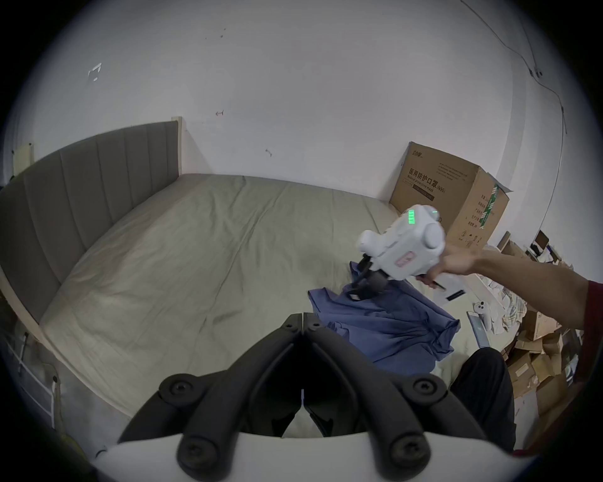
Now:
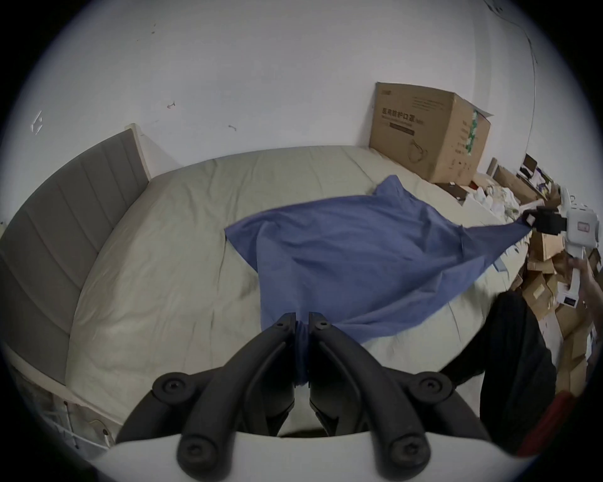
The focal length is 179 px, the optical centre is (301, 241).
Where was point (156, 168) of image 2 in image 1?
[189, 166]
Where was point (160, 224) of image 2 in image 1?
[178, 222]
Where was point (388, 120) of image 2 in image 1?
[412, 181]
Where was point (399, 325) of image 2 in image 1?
hidden
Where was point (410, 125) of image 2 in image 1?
[431, 191]
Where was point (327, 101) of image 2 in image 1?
[360, 150]
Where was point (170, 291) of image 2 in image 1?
[171, 287]
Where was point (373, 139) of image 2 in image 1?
[395, 196]
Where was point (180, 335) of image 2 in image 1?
[169, 328]
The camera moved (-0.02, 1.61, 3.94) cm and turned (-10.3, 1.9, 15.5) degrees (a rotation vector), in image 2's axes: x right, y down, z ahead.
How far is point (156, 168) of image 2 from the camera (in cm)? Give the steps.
Match in image 1: (189, 166)
Lens distortion: too large to triangulate
Depth ≈ 80.1 cm
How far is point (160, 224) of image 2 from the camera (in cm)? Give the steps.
Match in image 1: (178, 222)
Lens distortion: too large to triangulate
Depth ≈ 45.8 cm
